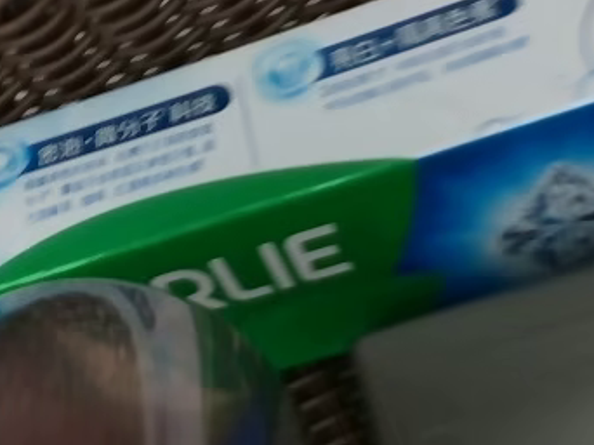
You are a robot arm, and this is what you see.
(1) Along the viewing direction, how far away is the blue-green toothpaste box located at (x=297, y=195) in inches? Number only.
Solution: 7.8
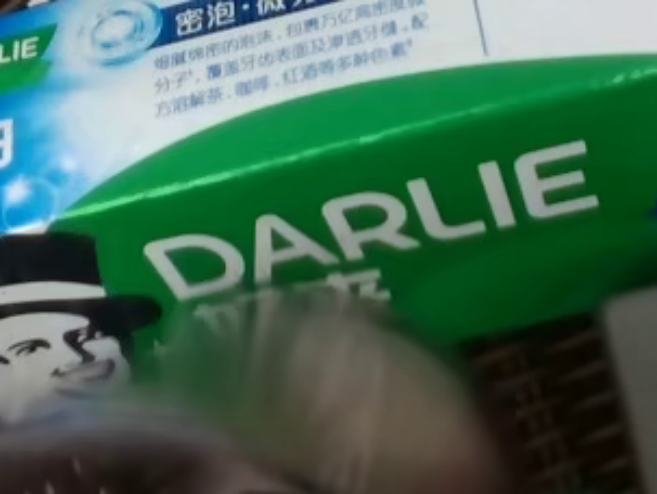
(2) Along the viewing direction, how far away is the spot at (x=326, y=98) in inches? Number only.
Solution: 7.2
